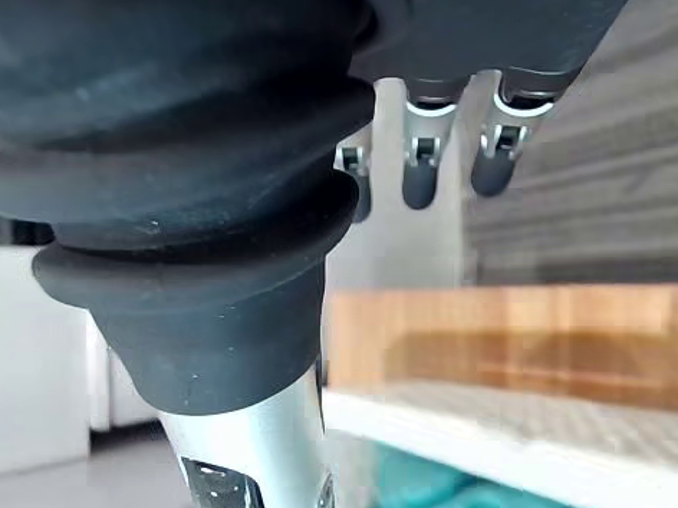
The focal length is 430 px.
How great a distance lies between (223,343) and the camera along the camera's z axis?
0.228 feet

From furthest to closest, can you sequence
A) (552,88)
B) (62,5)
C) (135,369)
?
(552,88) → (135,369) → (62,5)

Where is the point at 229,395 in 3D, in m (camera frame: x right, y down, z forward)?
(-0.019, 0.025, 0.077)

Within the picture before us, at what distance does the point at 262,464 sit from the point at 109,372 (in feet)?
1.292

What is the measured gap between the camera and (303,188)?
6.2 cm

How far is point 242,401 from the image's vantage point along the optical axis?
7.9cm

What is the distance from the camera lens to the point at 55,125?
5.0 cm

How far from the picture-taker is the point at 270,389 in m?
0.081

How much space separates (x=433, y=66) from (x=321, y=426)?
82mm

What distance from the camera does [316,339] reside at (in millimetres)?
85

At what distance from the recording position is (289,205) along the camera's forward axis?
6.1 cm

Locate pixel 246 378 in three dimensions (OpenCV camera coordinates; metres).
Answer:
(-0.016, 0.021, 0.077)

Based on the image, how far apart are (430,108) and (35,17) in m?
0.125

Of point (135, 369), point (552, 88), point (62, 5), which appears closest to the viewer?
point (62, 5)

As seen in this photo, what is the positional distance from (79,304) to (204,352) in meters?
0.018

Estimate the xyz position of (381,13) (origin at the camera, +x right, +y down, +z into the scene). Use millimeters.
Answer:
(6, -34, 60)

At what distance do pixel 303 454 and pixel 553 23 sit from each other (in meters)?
0.091

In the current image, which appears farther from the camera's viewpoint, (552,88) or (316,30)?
(552,88)

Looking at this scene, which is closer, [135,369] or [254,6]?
[254,6]

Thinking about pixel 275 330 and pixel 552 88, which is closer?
pixel 275 330

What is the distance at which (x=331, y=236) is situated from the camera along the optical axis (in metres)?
0.065

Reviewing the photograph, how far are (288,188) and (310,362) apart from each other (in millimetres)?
42

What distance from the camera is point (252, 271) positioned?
57 millimetres
